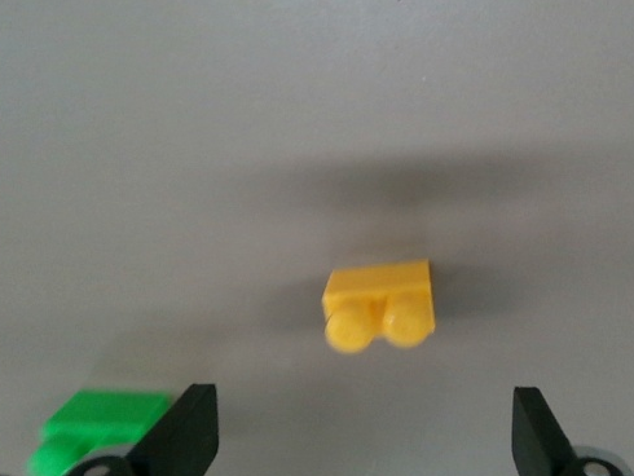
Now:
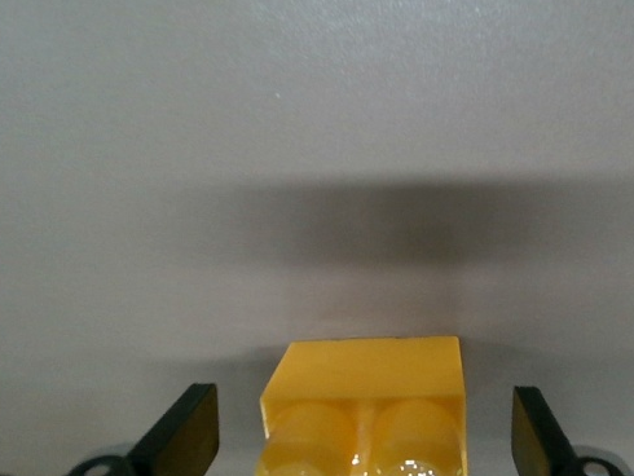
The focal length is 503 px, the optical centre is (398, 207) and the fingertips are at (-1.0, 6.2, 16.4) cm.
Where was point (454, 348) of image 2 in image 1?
[426, 266]
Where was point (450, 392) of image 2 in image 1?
[423, 285]
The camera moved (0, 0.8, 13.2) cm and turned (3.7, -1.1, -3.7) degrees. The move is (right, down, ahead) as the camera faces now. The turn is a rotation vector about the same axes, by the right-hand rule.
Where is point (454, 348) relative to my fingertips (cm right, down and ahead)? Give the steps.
In image 1: (426, 266)
Lens distortion: small
With the camera's turn undone = (426, 266) rotated by (-3.7, 1.1, 3.7) degrees = (431, 301)
Shift in y = 301 - 348 = -47 px
Pixels from centre = 301 - 207 = 94 px
Depth = (focal length × move down - pixels from centre × move ahead) / shift = (503 × 0.8 - 94 × 13.2) / (-47) = (402.4 - 1240.8) / (-47) = -838.4 / (-47) = 17.8 cm
Right of the camera = (x - centre x) × depth / focal length = (454 - 398) × 17.8 / 503 = 2.0 cm
Down from the camera = (y - centre y) × depth / focal length = (348 - 207) × 17.8 / 503 = 5.0 cm
Offset = (right, down, depth) - fingertips = (2.0, 5.0, 17.8) - (-1.0, 6.2, 16.4) = (3.0, -1.2, 1.4) cm
Would the fingertips close on that exact spot? maybe
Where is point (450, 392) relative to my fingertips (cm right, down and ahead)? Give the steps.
In image 1: (423, 285)
Lens distortion: small
With the camera's turn undone = (423, 285) rotated by (-3.7, 1.1, 3.7) degrees = (427, 321)
Shift in y = 321 - 392 = -71 px
Pixels from centre = 321 - 207 = 114 px
Depth = (focal length × move down - pixels from centre × move ahead) / shift = (503 × 0.8 - 114 × 13.2) / (-71) = (402.4 - 1504.8) / (-71) = -1102.4 / (-71) = 15.5 cm
Right of the camera = (x - centre x) × depth / focal length = (450 - 398) × 15.5 / 503 = 1.6 cm
Down from the camera = (y - centre y) × depth / focal length = (392 - 207) × 15.5 / 503 = 5.7 cm
Offset = (right, down, depth) - fingertips = (1.6, 5.7, 15.5) - (-1.0, 6.2, 16.4) = (2.6, -0.5, -0.9) cm
Would the fingertips close on that exact spot? maybe
